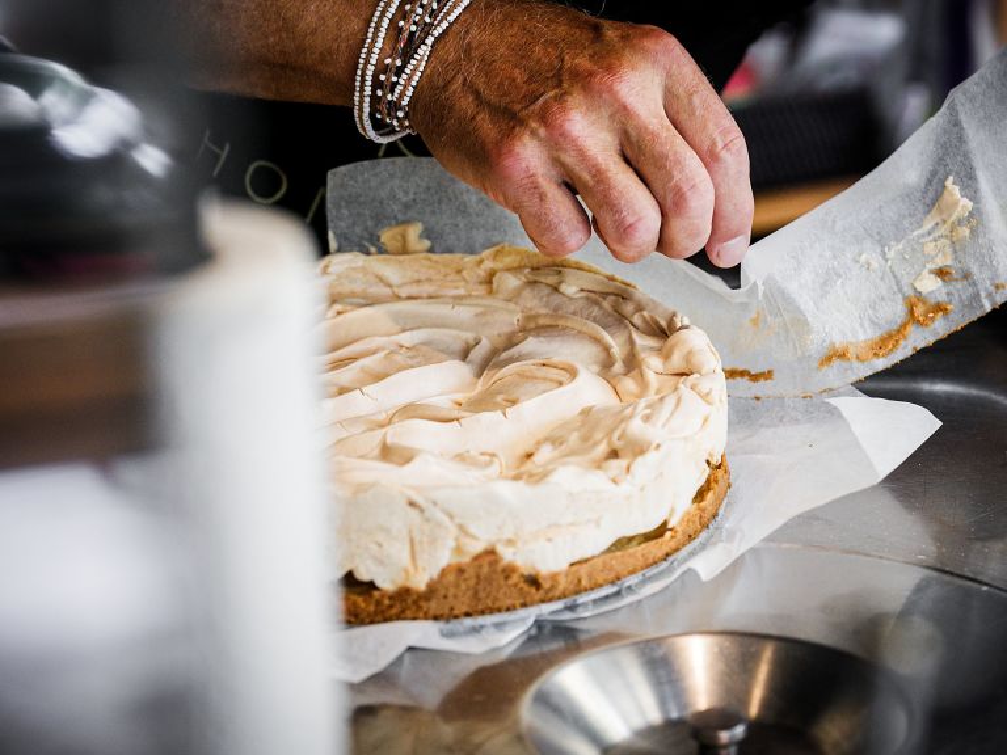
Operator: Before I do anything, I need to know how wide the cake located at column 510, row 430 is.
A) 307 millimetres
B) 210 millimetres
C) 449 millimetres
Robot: B
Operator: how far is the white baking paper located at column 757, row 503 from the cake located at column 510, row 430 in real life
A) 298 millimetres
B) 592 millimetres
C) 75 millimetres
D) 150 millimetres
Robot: D
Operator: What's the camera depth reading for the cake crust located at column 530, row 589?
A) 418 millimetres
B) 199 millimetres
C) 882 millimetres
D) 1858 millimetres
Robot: C
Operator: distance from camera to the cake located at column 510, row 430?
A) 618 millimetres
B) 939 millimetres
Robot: B
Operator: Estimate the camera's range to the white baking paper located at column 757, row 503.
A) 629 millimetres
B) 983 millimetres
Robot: B
